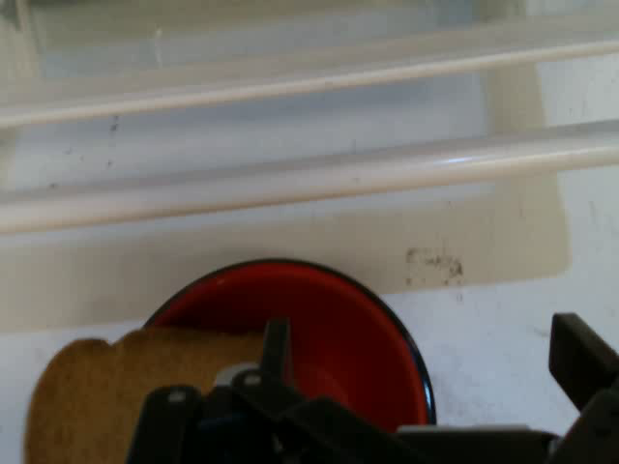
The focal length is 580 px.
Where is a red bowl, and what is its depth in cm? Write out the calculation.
Position in the image: (355, 355)
Edge pixels: (198, 279), (429, 381)
Apparent span = sqrt((429 - 198)**2 + (381 - 279)**2) = 253 px
True span ~ 12.7 cm
Distance = focal length * true span / apparent span = 580 * 12.7 / 253 = 29.1 cm
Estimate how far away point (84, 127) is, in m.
0.424
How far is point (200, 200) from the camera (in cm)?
26.0
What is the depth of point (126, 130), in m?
0.419
